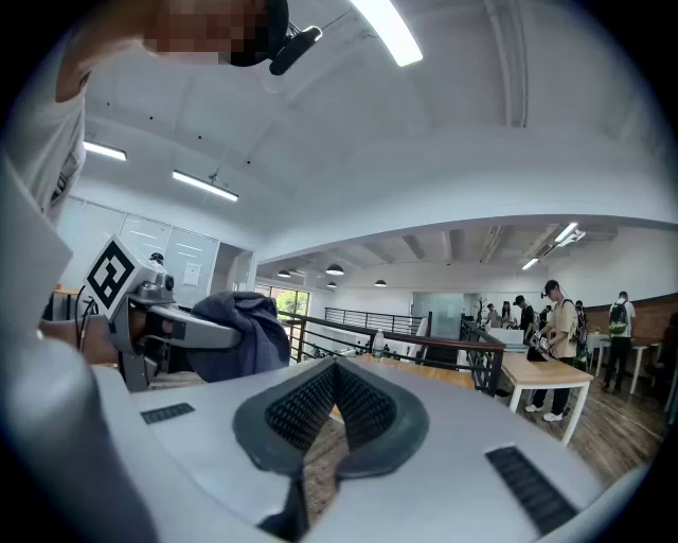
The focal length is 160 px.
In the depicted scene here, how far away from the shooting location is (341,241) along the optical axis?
226.2cm

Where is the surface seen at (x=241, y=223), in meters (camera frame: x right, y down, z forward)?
(-2.389, -1.333, 3.447)

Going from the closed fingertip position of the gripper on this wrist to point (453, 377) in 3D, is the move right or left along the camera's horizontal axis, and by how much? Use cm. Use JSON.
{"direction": "right", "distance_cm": 87.9}

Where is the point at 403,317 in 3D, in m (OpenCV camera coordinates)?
(2.645, 1.641, 6.219)

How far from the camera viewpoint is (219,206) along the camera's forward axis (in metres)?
3.015

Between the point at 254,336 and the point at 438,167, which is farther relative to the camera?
the point at 438,167

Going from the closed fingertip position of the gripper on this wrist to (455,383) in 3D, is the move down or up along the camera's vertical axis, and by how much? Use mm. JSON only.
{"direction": "down", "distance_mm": 676}

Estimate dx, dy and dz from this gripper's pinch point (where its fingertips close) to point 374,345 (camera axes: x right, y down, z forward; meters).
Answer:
(0.295, 0.491, 1.113)

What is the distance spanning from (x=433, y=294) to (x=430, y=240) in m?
2.414

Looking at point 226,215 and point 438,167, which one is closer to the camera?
point 438,167

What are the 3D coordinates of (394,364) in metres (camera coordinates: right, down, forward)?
(0.486, 0.754, 1.255)

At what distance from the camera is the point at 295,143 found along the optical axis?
2163mm

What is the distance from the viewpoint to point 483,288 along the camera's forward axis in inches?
188.31

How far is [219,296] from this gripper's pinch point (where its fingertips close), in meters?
0.142

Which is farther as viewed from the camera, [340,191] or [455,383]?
[340,191]

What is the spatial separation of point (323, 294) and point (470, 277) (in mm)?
6507

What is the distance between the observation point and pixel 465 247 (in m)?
4.597

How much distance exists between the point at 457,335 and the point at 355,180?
6329 mm

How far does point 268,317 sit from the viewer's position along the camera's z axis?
0.604ft

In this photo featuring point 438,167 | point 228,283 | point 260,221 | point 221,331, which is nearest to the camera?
point 221,331

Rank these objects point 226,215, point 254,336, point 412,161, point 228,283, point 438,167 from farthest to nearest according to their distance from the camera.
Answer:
point 228,283 → point 226,215 → point 412,161 → point 438,167 → point 254,336

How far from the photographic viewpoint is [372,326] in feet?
23.111

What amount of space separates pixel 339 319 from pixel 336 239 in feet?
20.778

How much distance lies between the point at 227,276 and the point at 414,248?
6.513m

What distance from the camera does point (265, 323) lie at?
0.594 ft

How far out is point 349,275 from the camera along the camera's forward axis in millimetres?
7729

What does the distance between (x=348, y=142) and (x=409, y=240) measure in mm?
3753
